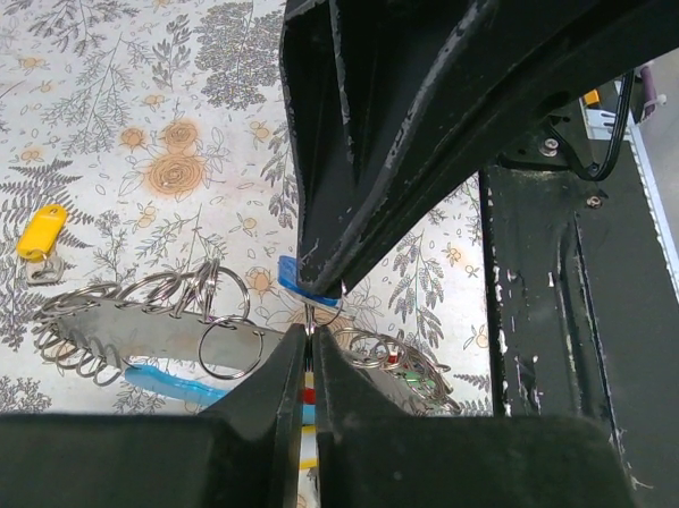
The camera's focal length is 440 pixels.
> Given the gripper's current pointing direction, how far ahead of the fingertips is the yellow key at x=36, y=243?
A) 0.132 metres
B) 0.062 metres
A) 0.132 metres
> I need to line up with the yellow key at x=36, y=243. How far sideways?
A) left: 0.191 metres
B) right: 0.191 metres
A) left: 0.191 metres
